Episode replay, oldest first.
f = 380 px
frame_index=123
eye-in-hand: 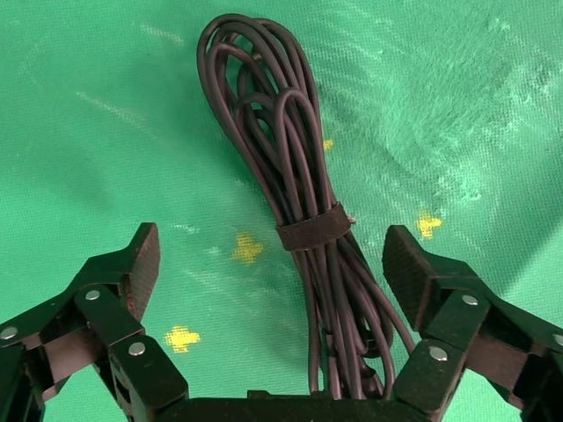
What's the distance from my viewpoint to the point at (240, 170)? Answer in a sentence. The depth of the point at (240, 170) is 17.0 cm.
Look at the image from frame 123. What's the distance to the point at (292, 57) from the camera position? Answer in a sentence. From where the picture was taken, the point at (292, 57) is about 15.1 cm away.
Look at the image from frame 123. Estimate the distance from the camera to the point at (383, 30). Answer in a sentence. The point at (383, 30) has a depth from the camera of 16.8 cm.
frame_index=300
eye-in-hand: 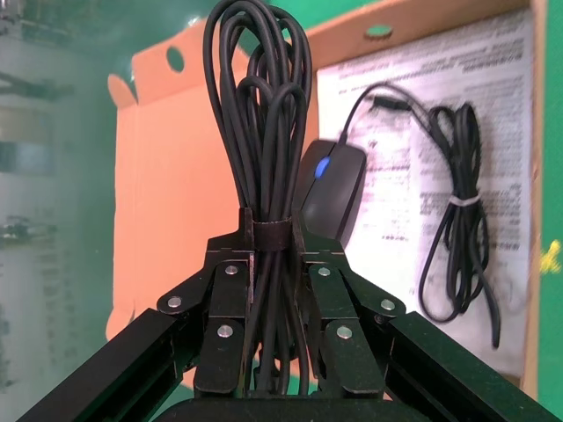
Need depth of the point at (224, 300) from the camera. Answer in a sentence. From the lens, the point at (224, 300) is about 10.7 cm away.
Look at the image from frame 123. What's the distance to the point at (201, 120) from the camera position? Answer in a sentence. From the lens, the point at (201, 120) is about 16.6 cm away.
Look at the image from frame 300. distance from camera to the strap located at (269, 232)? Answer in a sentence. The camera depth at the strap located at (269, 232) is 14.7 cm.
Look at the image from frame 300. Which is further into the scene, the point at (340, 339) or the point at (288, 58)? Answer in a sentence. Seen from the camera, of the point at (340, 339) and the point at (288, 58) the further one is the point at (288, 58).
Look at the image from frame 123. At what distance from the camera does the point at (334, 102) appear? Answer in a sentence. In camera coordinates, the point at (334, 102) has a depth of 16.8 cm.
